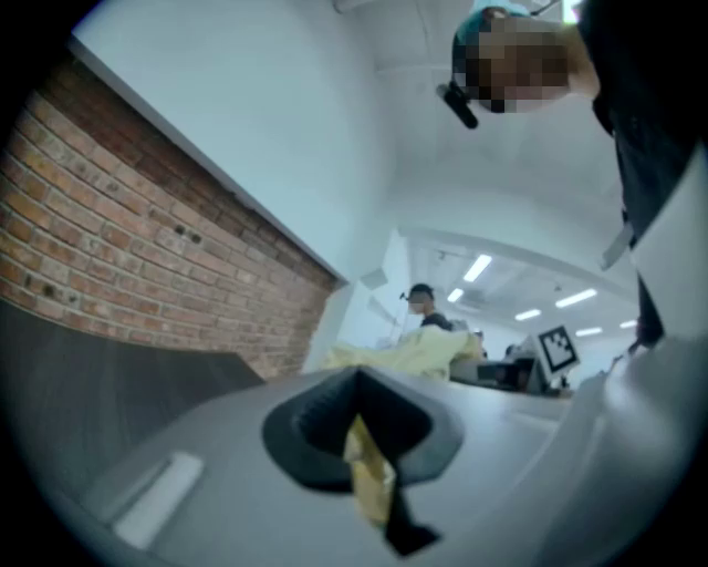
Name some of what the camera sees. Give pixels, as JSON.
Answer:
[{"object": "garment", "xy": [409, 351]}, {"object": "thin yellow strip", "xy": [368, 480]}]

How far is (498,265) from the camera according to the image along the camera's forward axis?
2.855 metres

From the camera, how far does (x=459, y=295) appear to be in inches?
171.84

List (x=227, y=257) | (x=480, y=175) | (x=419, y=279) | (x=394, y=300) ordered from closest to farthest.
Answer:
(x=227, y=257), (x=480, y=175), (x=394, y=300), (x=419, y=279)

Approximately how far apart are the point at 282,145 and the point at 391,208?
1247 mm

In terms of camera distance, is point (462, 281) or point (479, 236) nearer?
point (479, 236)

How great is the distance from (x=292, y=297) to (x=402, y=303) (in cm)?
346.4

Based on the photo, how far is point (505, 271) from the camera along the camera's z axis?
2926 millimetres

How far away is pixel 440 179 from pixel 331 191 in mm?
1328

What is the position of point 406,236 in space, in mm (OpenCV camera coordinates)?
(507, -492, 1626)

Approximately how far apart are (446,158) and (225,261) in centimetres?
232.1

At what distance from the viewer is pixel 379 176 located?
1380 mm

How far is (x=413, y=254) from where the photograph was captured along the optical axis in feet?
12.240

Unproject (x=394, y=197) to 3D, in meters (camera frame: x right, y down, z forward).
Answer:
(0.391, -0.908, 1.602)

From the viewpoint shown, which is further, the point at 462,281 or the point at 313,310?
the point at 462,281

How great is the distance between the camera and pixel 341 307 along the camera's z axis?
1.317 m

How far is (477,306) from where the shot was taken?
505.8cm

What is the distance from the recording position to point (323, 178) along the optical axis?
0.789 meters
